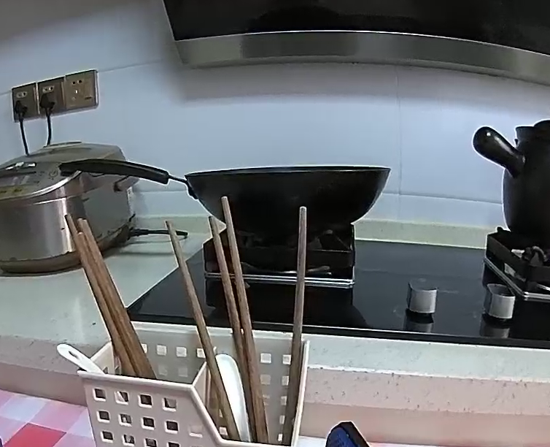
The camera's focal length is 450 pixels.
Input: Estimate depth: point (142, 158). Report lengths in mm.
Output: 1012 mm.
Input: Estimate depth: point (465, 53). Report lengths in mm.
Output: 796 mm.
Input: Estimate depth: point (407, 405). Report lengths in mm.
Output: 384 mm.
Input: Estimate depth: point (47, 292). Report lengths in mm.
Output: 601 mm.
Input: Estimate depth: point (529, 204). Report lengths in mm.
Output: 603 mm.
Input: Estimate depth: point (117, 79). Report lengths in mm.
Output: 986 mm.
